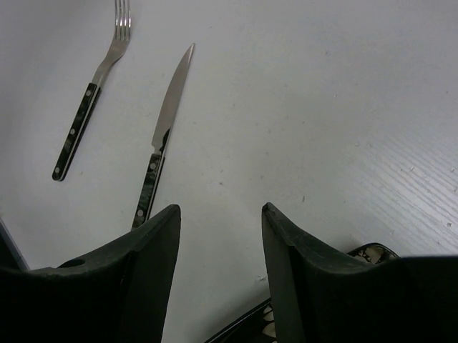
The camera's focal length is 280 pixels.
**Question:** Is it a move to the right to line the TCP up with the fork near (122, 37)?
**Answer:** no

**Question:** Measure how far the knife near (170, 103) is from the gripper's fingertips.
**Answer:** 172 millimetres

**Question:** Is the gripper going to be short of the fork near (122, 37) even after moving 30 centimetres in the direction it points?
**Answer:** no

